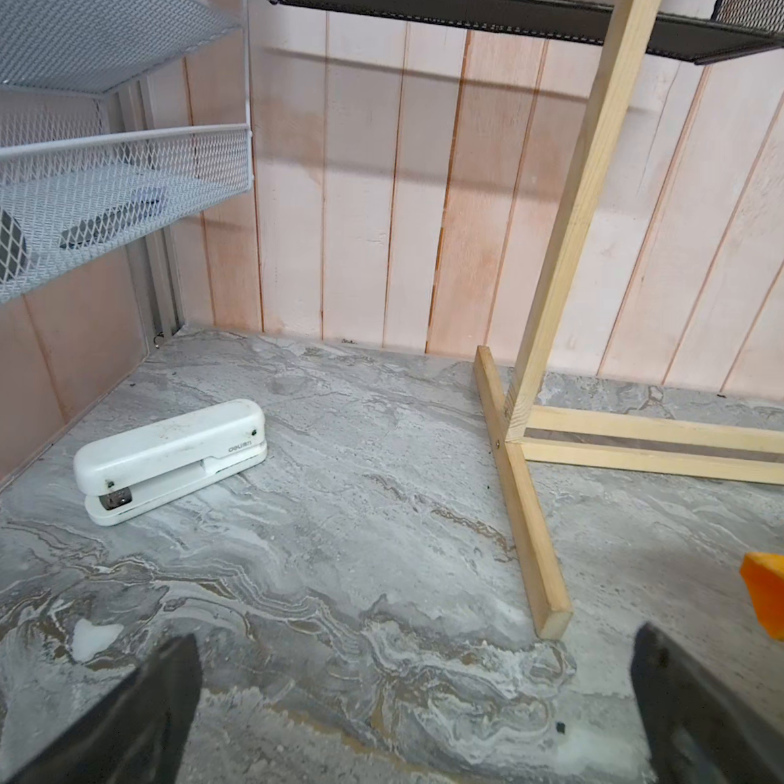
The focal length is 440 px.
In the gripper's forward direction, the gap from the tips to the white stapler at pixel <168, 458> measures 148 mm.
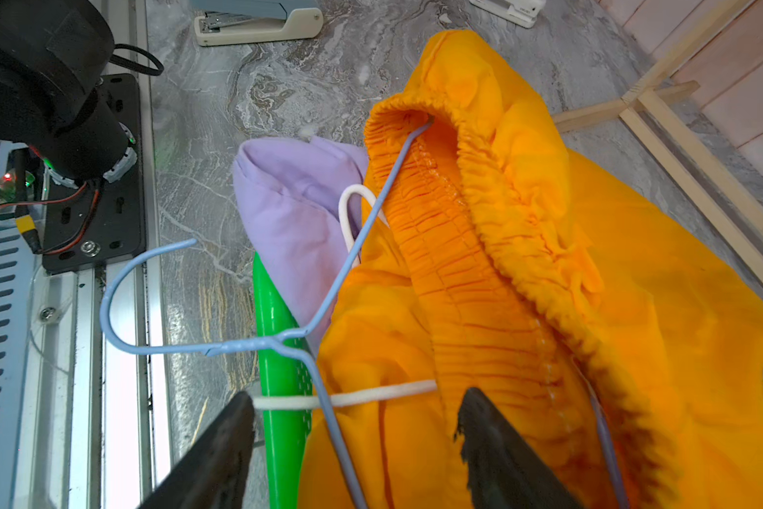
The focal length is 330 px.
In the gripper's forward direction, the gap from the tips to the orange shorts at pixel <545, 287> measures 52 mm.
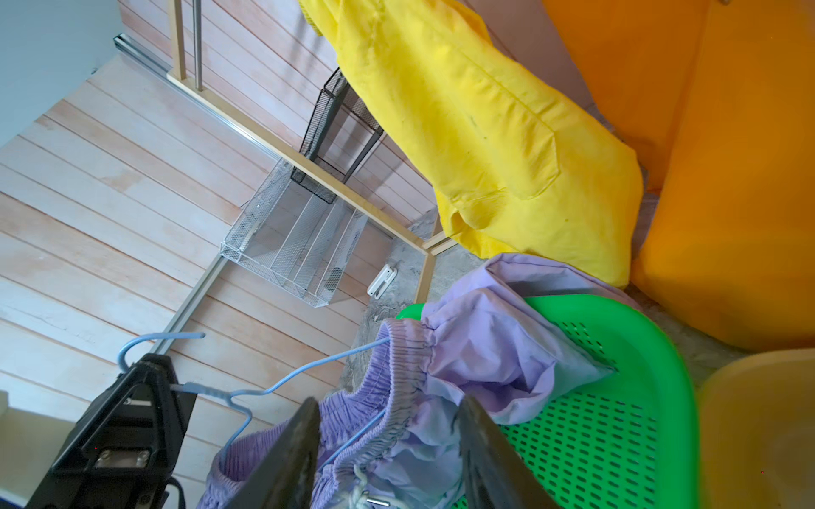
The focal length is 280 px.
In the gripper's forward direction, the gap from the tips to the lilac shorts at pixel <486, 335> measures 133 mm.
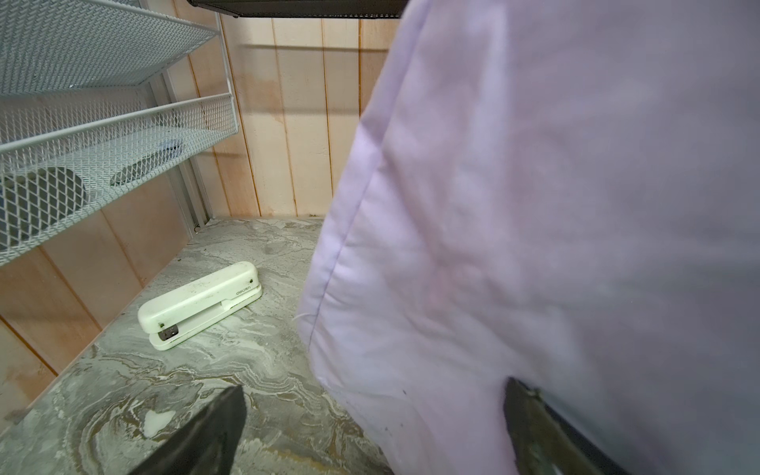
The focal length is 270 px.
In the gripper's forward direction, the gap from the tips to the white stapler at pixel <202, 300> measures 144 mm.
